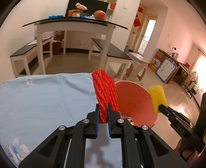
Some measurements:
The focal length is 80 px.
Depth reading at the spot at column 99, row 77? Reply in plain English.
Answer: Along the camera's viewing axis, the spot at column 99, row 77 is 127 mm out.
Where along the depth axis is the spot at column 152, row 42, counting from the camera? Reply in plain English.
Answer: Relative to the camera, the spot at column 152, row 42 sits at a depth of 1915 mm.
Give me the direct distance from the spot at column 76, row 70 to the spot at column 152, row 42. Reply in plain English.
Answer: The actual distance between the spot at column 76, row 70 and the spot at column 152, row 42 is close to 2400 mm.
